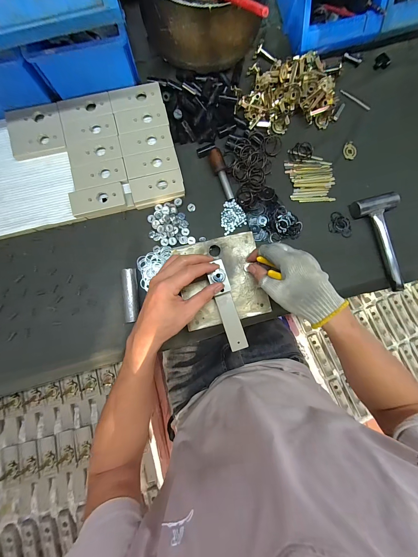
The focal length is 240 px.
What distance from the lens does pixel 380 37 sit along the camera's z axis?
44.1 centimetres

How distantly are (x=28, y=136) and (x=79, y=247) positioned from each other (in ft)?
0.71

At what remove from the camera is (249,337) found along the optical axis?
54.5 cm

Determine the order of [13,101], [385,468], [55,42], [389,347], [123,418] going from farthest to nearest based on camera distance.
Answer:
[389,347], [13,101], [55,42], [123,418], [385,468]

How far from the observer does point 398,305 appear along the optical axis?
0.84m

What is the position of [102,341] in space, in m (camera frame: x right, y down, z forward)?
(-0.193, 0.114, 0.427)

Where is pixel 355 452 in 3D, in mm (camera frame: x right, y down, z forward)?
(163, 193, 263)

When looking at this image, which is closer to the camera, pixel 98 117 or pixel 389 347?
pixel 98 117

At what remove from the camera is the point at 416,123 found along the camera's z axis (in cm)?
47.2

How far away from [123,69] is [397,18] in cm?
49.8

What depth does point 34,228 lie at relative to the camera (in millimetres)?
429

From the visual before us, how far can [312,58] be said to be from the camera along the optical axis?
43.4 cm

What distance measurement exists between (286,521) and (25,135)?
648 mm

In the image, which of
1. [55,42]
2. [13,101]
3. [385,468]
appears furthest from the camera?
[13,101]

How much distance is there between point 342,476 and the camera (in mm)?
234

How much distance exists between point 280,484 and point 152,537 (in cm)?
16.0

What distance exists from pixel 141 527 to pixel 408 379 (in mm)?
412

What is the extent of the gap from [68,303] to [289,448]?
1.342 feet

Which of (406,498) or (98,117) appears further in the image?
(98,117)

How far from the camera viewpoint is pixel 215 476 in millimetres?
286

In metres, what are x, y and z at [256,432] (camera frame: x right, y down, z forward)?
(0.062, 0.199, 0.306)

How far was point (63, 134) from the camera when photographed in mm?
426

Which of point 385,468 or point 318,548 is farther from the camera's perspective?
point 385,468
